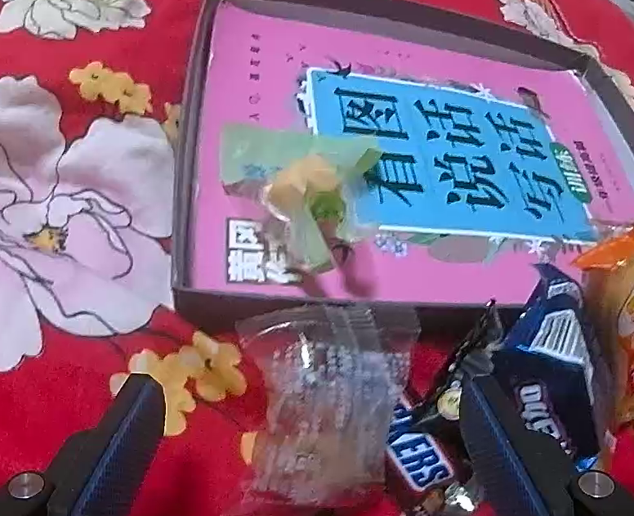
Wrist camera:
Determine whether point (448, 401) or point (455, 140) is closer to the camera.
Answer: point (448, 401)
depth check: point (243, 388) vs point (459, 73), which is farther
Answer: point (459, 73)
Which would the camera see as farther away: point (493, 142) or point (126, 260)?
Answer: point (493, 142)
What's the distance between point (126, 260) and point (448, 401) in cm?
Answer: approx. 13.3 centimetres
